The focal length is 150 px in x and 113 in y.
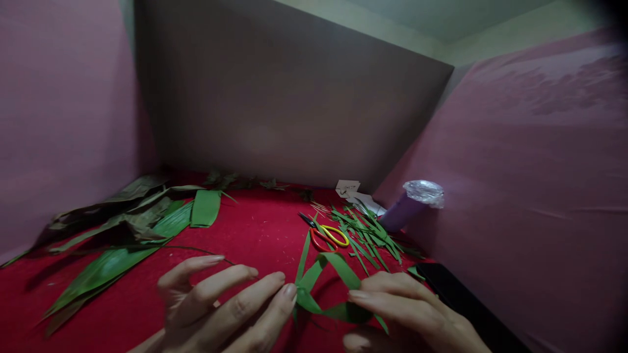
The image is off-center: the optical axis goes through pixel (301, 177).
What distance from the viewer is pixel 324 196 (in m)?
0.587

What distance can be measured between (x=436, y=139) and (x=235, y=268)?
607mm

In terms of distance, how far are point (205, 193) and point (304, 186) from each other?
339 millimetres

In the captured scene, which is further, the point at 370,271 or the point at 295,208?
the point at 295,208

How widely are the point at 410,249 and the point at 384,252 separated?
0.279 feet

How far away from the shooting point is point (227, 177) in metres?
0.541

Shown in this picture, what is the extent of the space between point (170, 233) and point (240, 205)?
0.537 feet

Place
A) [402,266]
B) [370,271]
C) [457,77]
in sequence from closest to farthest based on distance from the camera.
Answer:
[370,271] → [402,266] → [457,77]

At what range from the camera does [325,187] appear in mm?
654

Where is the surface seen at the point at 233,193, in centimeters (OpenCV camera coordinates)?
(-21.4, 6.7, 48.4)

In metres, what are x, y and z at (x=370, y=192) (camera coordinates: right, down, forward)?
(0.307, 0.087, 0.687)

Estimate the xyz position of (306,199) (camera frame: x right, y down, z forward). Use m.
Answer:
(0.019, 0.105, 0.539)

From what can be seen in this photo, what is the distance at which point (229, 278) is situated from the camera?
11.3 cm

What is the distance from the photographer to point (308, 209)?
1.616 feet

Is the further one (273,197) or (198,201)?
(273,197)

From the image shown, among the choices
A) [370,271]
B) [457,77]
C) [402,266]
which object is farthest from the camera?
[457,77]

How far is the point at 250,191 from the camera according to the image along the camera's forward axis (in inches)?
20.20

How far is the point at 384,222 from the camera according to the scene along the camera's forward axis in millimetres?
487

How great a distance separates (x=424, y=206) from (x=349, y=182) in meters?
0.295

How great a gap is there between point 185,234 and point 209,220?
0.174ft

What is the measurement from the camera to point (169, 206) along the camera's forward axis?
378 mm

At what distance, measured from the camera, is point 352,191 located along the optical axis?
2.243 ft
